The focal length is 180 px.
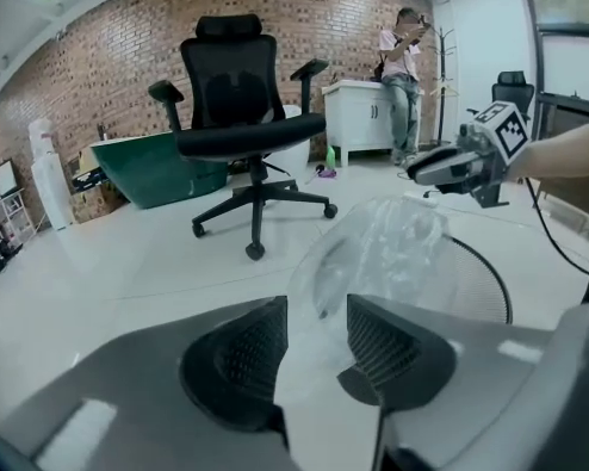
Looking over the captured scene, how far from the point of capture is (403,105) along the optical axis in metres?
1.079

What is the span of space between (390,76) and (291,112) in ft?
3.142

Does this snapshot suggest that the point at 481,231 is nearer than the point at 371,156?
Yes

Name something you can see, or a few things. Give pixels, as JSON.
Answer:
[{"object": "bag", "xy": [383, 248]}]

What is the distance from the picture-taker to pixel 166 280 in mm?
624

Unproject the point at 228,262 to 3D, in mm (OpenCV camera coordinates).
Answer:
(-248, 105, 675)

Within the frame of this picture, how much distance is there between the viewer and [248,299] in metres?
0.525

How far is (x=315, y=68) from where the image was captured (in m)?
0.531

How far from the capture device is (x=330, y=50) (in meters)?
1.321

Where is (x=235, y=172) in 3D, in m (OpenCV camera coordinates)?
(-0.659, -0.676, 1.884)

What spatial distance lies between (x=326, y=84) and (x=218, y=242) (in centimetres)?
192.9

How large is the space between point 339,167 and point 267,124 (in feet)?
4.256

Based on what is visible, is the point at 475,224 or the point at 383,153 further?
the point at 383,153

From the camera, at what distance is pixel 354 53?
1345 mm

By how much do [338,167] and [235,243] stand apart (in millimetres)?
1303

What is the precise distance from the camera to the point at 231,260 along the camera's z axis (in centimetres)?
68.5

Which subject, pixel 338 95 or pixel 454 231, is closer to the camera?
pixel 454 231

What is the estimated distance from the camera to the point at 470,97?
3.925 ft
